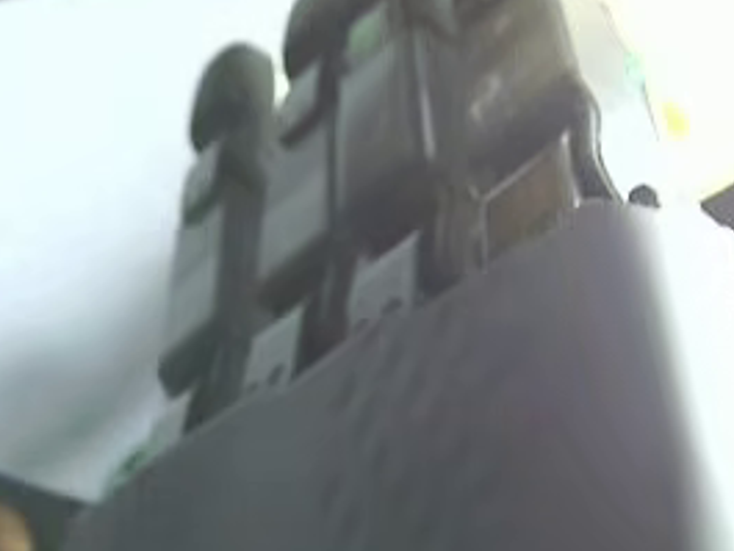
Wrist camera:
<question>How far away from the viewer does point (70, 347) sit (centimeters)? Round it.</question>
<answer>About 42 cm.</answer>
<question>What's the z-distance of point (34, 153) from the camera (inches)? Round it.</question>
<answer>About 12 in.</answer>
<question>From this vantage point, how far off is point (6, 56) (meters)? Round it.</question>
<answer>About 0.26 m.</answer>
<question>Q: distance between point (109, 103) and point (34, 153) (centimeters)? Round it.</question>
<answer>About 3 cm.</answer>
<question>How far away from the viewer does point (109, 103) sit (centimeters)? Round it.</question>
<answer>About 30 cm.</answer>
